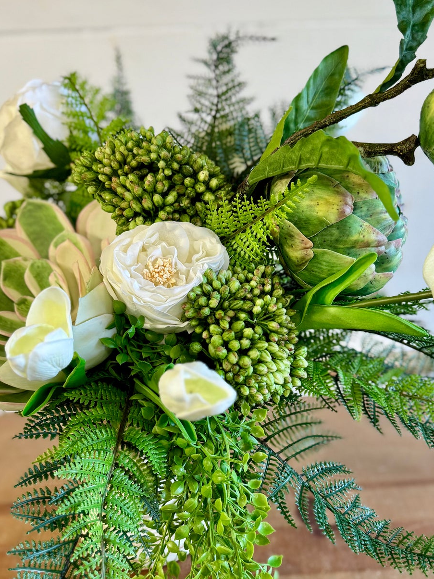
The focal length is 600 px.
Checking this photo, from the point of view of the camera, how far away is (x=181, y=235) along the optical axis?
45 cm

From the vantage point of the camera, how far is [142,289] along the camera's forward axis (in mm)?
424

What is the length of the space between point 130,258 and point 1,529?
1.50 ft

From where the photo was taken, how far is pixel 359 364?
20.2 inches

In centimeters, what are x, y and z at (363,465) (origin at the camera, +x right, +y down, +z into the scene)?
(20, 24, 79)

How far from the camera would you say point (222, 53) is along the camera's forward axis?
60cm

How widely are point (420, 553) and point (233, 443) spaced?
0.57 feet

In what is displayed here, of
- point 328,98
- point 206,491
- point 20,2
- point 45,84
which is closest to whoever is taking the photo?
point 206,491

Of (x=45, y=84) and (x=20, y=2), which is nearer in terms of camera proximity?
(x=45, y=84)

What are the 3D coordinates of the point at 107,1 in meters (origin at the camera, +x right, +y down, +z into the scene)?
(-0.17, -0.44, 0.98)

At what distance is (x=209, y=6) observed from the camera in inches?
38.6

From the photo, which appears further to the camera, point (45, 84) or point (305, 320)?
point (45, 84)

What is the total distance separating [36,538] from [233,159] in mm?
476

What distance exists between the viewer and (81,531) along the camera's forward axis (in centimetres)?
41

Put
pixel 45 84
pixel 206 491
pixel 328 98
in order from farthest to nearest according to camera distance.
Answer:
pixel 45 84
pixel 328 98
pixel 206 491

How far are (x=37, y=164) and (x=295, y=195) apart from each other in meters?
0.27

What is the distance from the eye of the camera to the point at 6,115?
0.57 m

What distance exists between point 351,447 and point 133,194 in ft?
1.79

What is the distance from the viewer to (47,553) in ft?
1.34

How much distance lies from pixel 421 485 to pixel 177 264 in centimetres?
50

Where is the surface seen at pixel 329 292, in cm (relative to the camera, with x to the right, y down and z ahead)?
(8, 0, 44)

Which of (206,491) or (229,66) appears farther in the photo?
(229,66)

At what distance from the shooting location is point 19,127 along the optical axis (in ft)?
1.83
